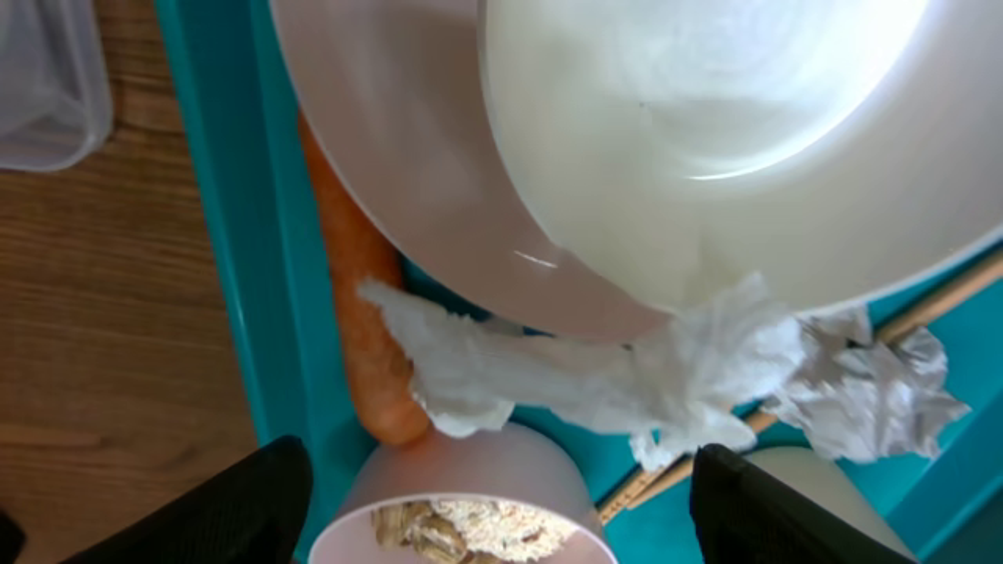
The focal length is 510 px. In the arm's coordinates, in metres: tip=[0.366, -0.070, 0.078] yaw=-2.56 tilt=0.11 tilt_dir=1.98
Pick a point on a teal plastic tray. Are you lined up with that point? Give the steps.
Teal plastic tray: pixel (928, 494)
Going straight down, the gripper lands at: (505, 270)
Offset right in the image ≈ 0.191 m
Offset up in the image ≈ -0.122 m
Image right, in the arm's axes = (cos(yaw), sin(yaw)) = (cos(-2.56), sin(-2.56)) = (-0.836, -0.549)
Image up, in the arm's axes = (-sin(yaw), cos(yaw)) = (0.549, -0.836)
Move = offset right * image right + offset up * image up = 0.191 * (-0.836, -0.549) + (-0.122) * (0.549, -0.836) = (-0.227, -0.003) m
New position = tip + move = (0.366, -0.070) + (-0.227, -0.003) = (0.139, -0.073) m
Length of the move = sqrt((-0.227)^2 + (-0.003)^2) = 0.227 m
Lined up (within 0.02 m)? 0.227 >= 0.02, so no
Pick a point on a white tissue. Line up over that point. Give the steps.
White tissue: pixel (663, 384)
Going straight down, the gripper lands at: (505, 270)
Offset right in the image ≈ 0.037 m
Offset up in the image ≈ -0.002 m
Image right, in the arm's axes = (cos(yaw), sin(yaw)) = (cos(-2.56), sin(-2.56)) = (-0.836, -0.549)
Image up, in the arm's axes = (-sin(yaw), cos(yaw)) = (0.549, -0.836)
Move = offset right * image right + offset up * image up = 0.037 * (-0.836, -0.549) + (-0.002) * (0.549, -0.836) = (-0.032, -0.019) m
New position = tip + move = (0.366, -0.070) + (-0.032, -0.019) = (0.334, -0.089) m
Length of the move = sqrt((-0.032)^2 + (-0.019)^2) = 0.037 m
Lined up before the move (within 0.02 m)? 0.037 >= 0.02, so no
